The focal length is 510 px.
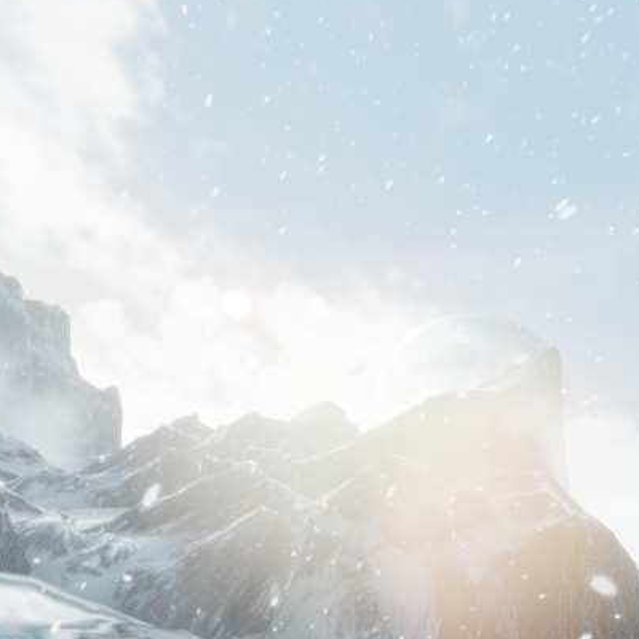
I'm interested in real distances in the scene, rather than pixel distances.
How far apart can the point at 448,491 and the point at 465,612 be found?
855 cm

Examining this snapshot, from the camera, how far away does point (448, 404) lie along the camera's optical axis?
46.1 meters

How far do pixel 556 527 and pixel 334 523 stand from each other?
1027 centimetres

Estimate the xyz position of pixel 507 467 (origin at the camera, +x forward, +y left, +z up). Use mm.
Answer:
(34381, -13337, -10742)

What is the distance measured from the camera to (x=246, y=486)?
796 inches

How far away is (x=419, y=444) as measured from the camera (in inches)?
1630

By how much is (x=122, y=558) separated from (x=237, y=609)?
392cm

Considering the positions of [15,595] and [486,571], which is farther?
[486,571]

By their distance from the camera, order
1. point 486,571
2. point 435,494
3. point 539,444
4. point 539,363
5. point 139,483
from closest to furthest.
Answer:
point 486,571 → point 435,494 → point 139,483 → point 539,444 → point 539,363

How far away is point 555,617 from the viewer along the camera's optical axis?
57.7ft

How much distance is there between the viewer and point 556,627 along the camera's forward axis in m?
17.2

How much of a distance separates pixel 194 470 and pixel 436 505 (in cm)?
1519

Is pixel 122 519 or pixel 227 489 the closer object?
pixel 122 519

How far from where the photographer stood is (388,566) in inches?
773

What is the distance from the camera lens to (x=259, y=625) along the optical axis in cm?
1523

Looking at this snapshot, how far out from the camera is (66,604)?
12.5m

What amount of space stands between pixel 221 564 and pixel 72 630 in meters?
6.03

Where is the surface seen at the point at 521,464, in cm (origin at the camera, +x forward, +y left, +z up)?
(3466, -1448, -1061)

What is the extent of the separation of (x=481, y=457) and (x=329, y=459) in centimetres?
1184

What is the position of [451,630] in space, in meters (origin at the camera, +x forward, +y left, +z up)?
(16.83, -4.78, -11.34)

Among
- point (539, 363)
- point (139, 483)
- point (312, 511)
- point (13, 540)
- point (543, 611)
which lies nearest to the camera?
point (13, 540)

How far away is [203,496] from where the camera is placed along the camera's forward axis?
768 inches

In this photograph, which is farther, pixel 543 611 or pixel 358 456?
pixel 358 456
